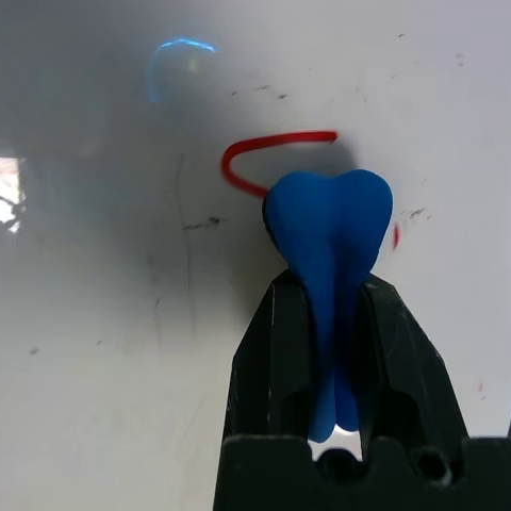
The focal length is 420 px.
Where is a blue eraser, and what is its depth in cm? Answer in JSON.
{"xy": [328, 228], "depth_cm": 10.8}
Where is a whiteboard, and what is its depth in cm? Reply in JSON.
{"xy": [87, 319], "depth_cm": 12.9}
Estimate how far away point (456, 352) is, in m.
0.161
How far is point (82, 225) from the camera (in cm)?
12.1
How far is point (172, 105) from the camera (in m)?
0.118
